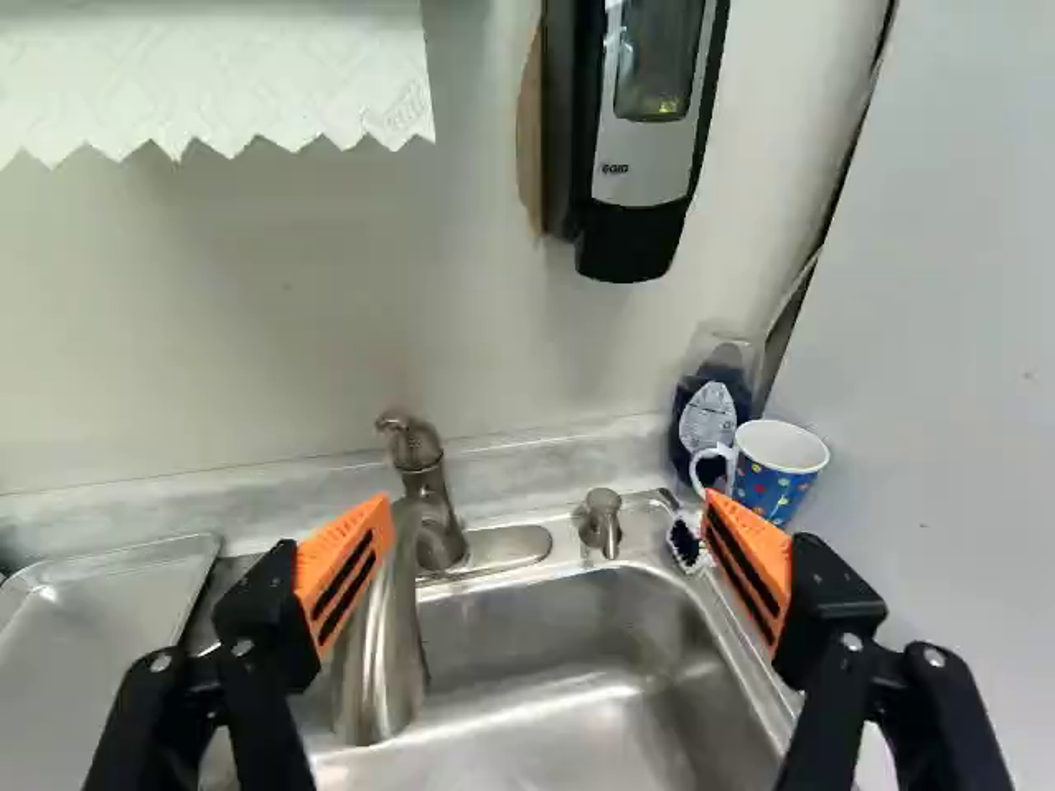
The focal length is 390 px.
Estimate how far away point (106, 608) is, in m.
0.406
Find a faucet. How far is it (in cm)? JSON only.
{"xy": [379, 671], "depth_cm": 19.9}
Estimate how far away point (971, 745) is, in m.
0.078
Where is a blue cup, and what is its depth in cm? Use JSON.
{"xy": [778, 460], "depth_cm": 40.0}
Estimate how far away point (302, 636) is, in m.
0.117
